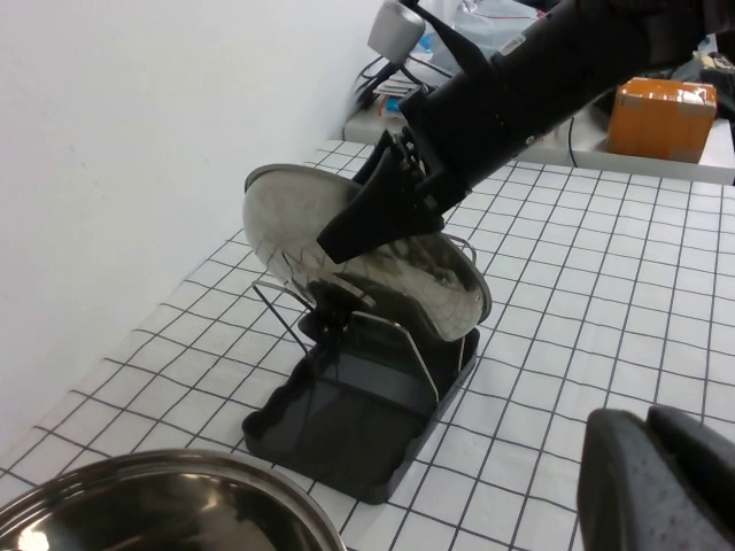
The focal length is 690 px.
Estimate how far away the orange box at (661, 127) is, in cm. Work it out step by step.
Actual size ≈ 11.1 cm
Edges: (658, 157), (667, 80)
Apparent size = √((667 - 658)² + (157 - 80)²) = 78 px
Depth = focal length · actual size / apparent size = 690 · 11.1 / 78 = 98.2 cm
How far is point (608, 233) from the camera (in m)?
0.87
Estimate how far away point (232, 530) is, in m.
0.42
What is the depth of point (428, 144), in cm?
40.3
